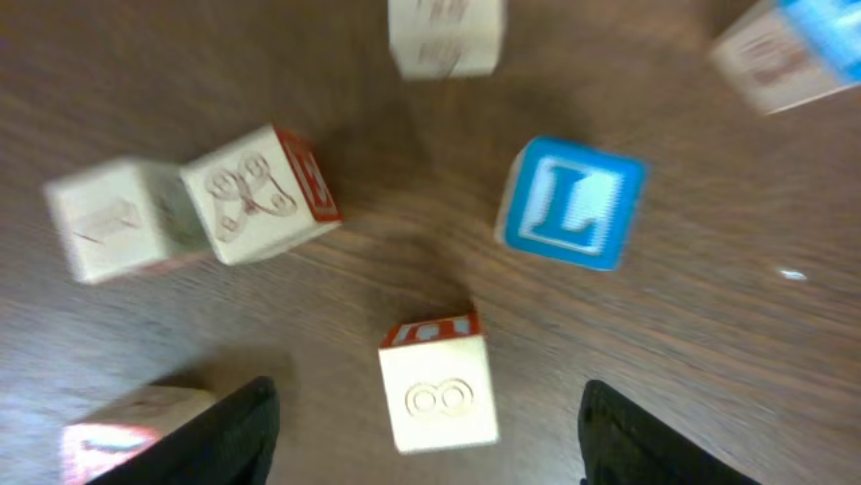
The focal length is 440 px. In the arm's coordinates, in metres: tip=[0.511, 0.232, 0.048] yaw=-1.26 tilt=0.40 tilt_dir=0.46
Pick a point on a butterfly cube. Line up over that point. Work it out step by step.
Butterfly cube: at (435, 368)
Going straight down, the gripper lands at: (432, 363)
Error right in the image: about 0.001 m
Error up in the image: about -0.001 m
Image right, in the arm's axes = (cos(yaw), sin(yaw)) = (cos(-1.26), sin(-1.26)) = (0.306, -0.952)
Image up, in the arm's axes = (-sin(yaw), cos(yaw)) = (0.952, 0.306)
Move = error right * image right + error up * image up = 0.001 * (0.306, -0.952) + (-0.001) * (0.952, 0.306) = (-0.001, -0.001) m
Target = tip + move = (0.511, 0.232) + (-0.001, -0.001) = (0.510, 0.231) m
Length of the move = sqrt((-0.001)^2 + (-0.001)^2) = 0.001 m
Lined up before the move (within 0.02 m)? 0.001 < 0.02, so yes
